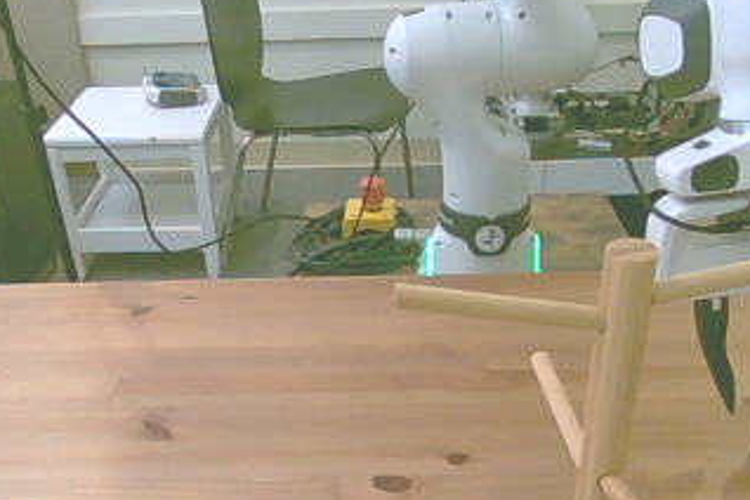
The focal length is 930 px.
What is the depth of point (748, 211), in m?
0.647
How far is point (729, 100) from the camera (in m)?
0.633
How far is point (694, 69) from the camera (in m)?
0.654
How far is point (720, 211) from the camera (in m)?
0.646
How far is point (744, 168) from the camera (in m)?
0.622
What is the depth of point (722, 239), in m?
0.656
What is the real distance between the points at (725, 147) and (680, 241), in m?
0.071
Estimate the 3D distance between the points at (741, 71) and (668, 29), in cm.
7.2
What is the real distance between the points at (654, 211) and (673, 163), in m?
0.037
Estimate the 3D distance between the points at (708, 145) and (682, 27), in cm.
8.5
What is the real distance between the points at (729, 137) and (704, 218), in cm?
5.6
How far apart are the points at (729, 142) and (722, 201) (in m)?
0.040
